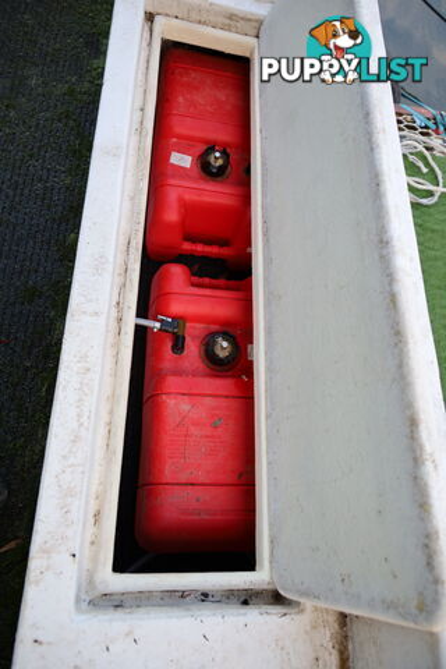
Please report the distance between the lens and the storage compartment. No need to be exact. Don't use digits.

one hundred fifteen centimetres

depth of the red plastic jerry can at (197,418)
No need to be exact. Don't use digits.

one hundred nine centimetres

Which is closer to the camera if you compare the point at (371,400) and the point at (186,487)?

the point at (371,400)

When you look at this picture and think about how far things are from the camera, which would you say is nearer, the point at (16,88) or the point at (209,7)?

the point at (209,7)

